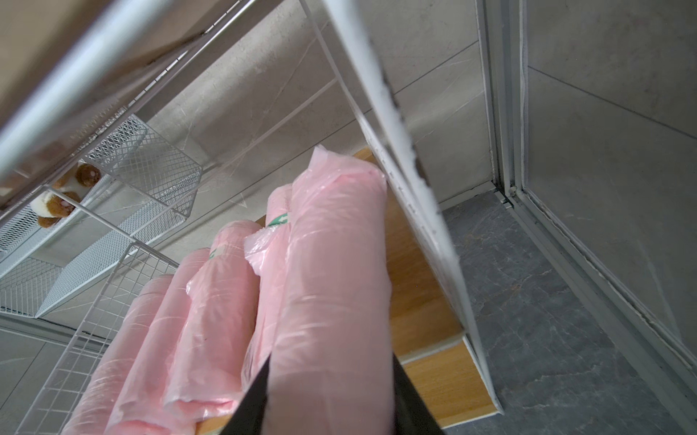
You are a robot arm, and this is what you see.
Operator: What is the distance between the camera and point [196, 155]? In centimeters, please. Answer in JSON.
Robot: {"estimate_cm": 39.2}
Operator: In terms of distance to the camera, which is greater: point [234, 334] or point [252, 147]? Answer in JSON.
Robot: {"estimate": "point [252, 147]"}
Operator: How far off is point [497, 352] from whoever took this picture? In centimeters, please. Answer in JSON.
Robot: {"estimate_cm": 30.9}
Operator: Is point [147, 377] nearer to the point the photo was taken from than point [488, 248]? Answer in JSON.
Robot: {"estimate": true}
